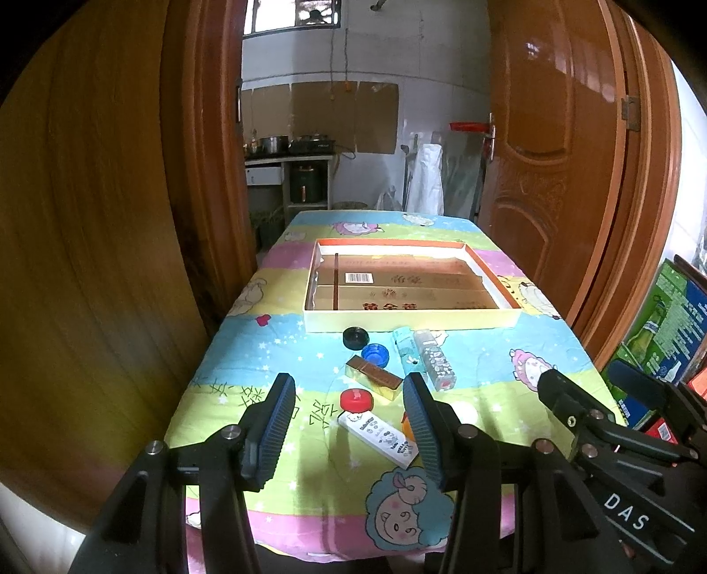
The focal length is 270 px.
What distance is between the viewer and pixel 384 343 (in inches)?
12.69

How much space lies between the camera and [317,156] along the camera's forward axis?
1.59m

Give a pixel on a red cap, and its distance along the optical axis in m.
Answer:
[356, 400], 0.233 m

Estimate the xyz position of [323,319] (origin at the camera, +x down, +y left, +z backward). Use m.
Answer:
(0.013, 0.032, -0.321)

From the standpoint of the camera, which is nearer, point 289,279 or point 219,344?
point 219,344

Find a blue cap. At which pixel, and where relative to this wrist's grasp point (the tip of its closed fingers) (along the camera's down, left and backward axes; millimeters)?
[374, 354], offset (16, -28, -168)

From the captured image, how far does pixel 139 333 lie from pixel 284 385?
186 millimetres

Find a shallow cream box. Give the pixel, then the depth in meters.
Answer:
[411,319], 0.326 meters

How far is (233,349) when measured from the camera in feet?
0.99

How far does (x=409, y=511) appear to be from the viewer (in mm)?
163

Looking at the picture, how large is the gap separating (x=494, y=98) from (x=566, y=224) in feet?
2.61

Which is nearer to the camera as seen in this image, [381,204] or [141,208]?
[141,208]

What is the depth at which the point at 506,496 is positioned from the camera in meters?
0.16

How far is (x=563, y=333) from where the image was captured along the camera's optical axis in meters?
0.34

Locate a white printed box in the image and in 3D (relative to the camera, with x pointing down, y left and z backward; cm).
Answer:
[378,435], at (10.8, -2.4, -21.3)

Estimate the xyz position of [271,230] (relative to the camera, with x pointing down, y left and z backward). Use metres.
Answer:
(-0.600, 0.609, -1.966)

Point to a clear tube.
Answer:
[435, 360]

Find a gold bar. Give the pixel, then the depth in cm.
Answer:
(374,379), 25.9 cm

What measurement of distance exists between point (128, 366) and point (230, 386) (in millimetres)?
111

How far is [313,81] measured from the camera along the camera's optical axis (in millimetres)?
1649

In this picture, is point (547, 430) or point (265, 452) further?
point (547, 430)

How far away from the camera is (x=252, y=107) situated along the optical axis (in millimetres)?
1747

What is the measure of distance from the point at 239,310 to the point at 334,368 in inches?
6.74
